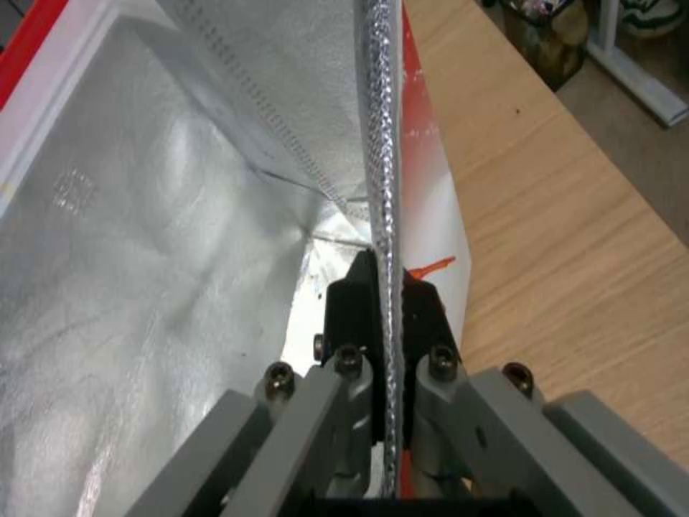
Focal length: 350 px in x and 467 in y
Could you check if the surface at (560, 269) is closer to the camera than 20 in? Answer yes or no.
yes
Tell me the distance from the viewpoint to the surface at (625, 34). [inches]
46
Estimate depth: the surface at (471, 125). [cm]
42
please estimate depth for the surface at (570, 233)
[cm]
32
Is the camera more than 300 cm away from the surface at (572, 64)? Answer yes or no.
no
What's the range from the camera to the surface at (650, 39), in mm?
1116
